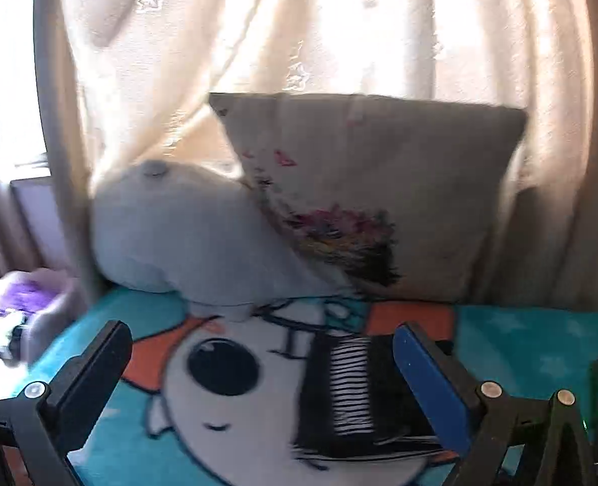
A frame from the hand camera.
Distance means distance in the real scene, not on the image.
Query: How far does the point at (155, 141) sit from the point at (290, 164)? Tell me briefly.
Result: Around 278 millimeters.
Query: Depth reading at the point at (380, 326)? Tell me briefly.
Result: Somewhere near 434 millimeters.
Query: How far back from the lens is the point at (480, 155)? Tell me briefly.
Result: Looks like 289 millimeters.
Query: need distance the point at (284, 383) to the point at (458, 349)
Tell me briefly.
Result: Straight line: 247 millimeters.
